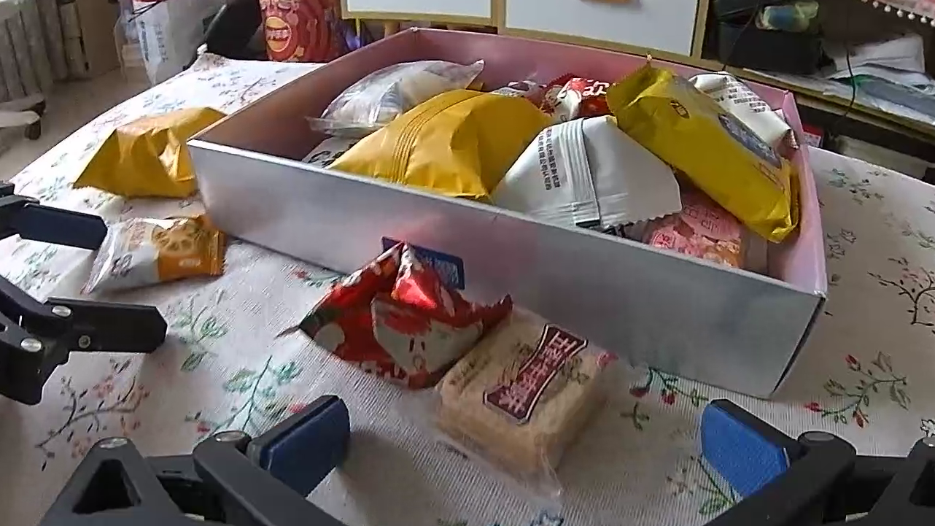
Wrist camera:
To fit around the red candy packet at <393, 321>, the fingers should spread 43 mm.
Comparing the yellow packet at <657, 106> and the red candy packet at <393, 321>, the more distant object is the yellow packet.
As the crow flies, the red candy packet at <393, 321> to the yellow packet at <657, 106> is 118 mm.
